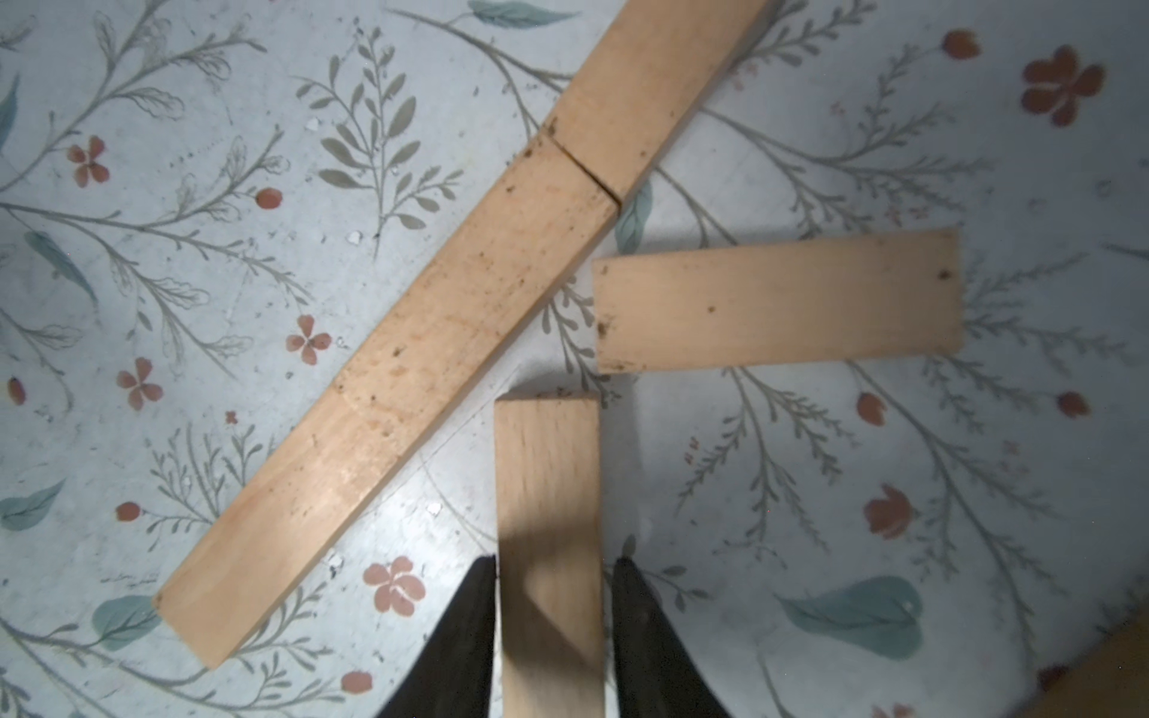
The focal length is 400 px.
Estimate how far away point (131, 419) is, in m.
0.120
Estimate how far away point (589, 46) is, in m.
0.103
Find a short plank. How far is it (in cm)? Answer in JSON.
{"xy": [851, 297], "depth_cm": 8.5}
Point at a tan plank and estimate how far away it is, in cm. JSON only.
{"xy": [532, 230], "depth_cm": 9.2}
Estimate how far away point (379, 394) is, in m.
0.096
